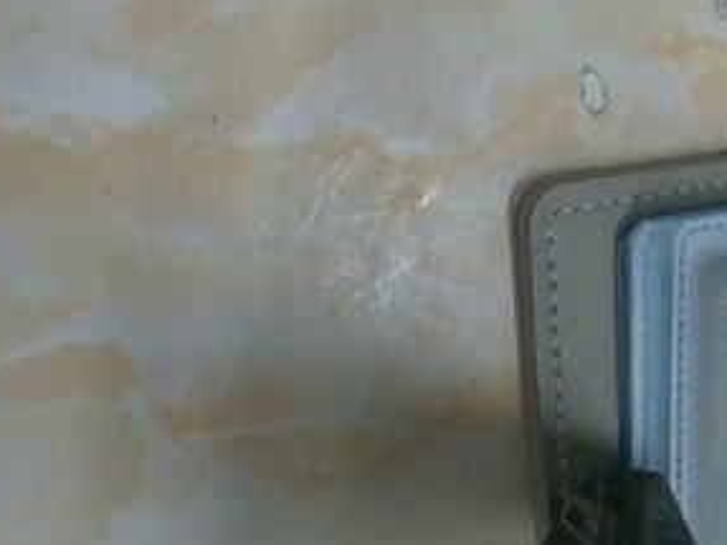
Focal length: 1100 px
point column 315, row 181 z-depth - 0.121 meters
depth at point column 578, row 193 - 0.131 meters
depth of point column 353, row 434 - 0.129 meters
